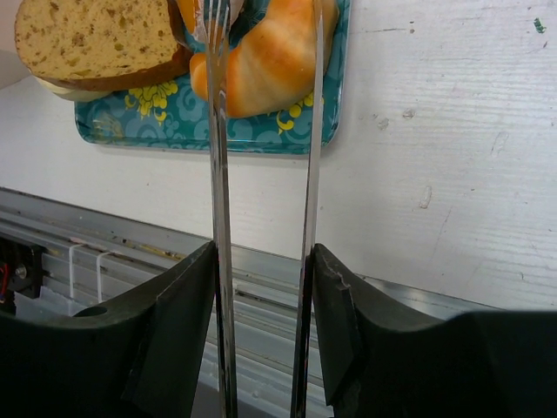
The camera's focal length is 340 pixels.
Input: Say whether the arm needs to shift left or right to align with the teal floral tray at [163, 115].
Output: With respect to the fingers, the teal floral tray at [163, 115] is located on the left.
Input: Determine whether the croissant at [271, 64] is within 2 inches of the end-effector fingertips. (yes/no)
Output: No.
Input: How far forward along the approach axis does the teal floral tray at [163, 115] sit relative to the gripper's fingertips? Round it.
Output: The teal floral tray at [163, 115] lies ahead of the gripper tips, along the gripper axis, by 17 centimeters.
